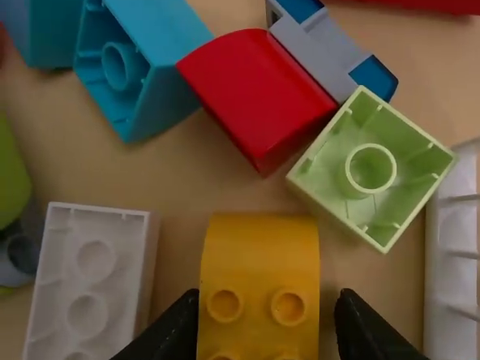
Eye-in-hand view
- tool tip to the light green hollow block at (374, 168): 51 mm
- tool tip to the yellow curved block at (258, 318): 17 mm
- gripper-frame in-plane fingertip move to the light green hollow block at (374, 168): right: 30 mm; up: 40 mm
